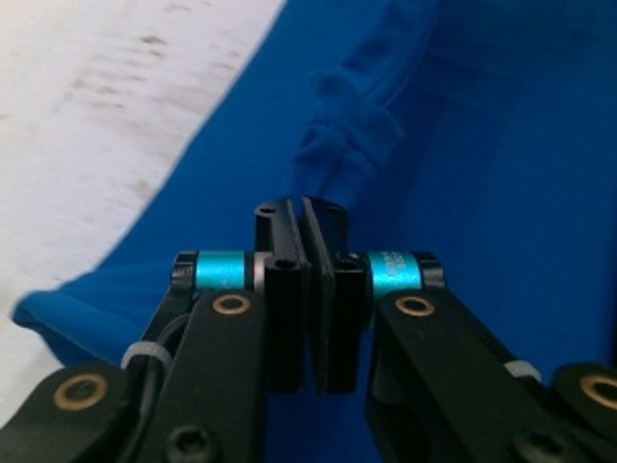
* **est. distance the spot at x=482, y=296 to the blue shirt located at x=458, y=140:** 76 millimeters
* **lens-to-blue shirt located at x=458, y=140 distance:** 206 millimeters
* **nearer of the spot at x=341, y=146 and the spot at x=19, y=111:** the spot at x=341, y=146
